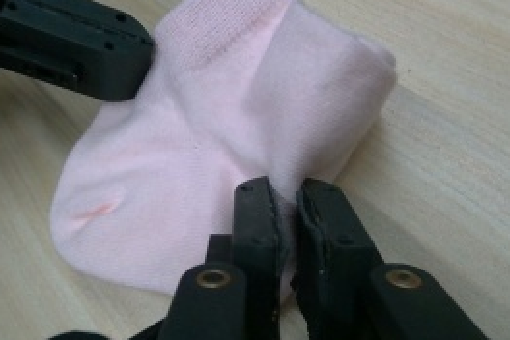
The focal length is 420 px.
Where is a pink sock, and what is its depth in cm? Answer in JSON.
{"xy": [255, 105], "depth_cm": 9.5}
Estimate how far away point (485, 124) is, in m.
0.114
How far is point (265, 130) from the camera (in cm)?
9.4
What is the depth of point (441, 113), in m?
0.118
